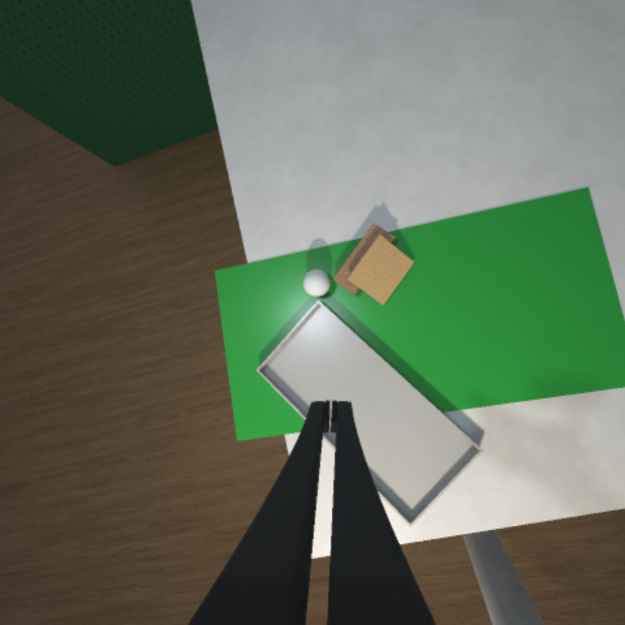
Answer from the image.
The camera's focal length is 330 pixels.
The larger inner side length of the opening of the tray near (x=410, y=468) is 32.0 cm.
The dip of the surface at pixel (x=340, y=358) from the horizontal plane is 0°.
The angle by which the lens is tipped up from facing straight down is 16°.
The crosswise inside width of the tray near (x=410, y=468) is 14.5 cm.
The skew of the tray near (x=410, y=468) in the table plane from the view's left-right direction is 43°.
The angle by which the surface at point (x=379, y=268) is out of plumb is 65°.
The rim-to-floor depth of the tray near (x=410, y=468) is 1.5 cm.
